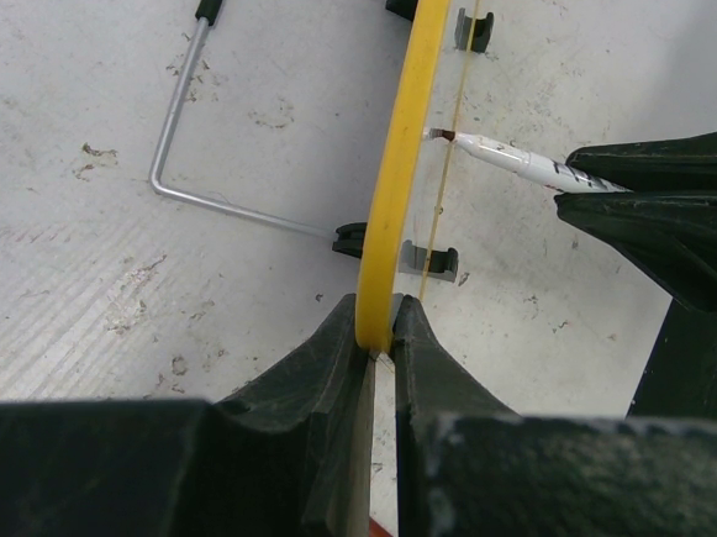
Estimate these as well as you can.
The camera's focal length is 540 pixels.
Operator: Of the statements the yellow strip at (390, 198) is nearer or the marker at (536, 167) is nearer, regarding closeness to the lens, which one holds?
Robot: the yellow strip is nearer
Operator: Suppose someone stood far beyond both objects, looking straight back toward the camera. Which would be nearer to them, the yellow strip at (390, 198) or the marker at (536, 167)?
Robot: the marker
Operator: To crop the yellow strip at (390, 198) out of this picture while leaving the marker at (536, 167) in, which edge, right or left, should the crop come from?
Robot: left
